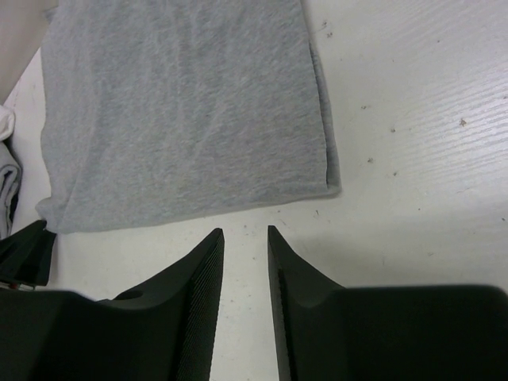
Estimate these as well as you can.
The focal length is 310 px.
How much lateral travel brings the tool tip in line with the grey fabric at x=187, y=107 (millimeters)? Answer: About 50 mm left, I think.
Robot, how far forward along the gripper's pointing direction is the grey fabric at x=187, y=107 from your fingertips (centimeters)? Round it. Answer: About 14 cm along the axis.
